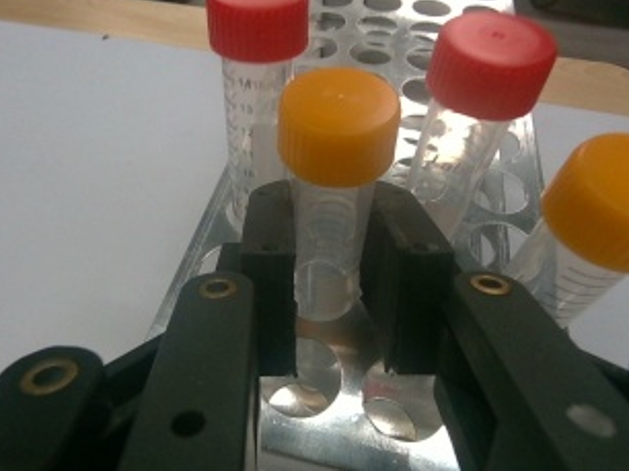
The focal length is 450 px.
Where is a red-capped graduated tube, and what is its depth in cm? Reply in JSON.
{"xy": [494, 54], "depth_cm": 7.5}
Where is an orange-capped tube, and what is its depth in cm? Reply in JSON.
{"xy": [340, 103], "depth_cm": 6.2}
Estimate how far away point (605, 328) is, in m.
0.191
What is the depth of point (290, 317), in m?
0.080
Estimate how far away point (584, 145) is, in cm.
7.2
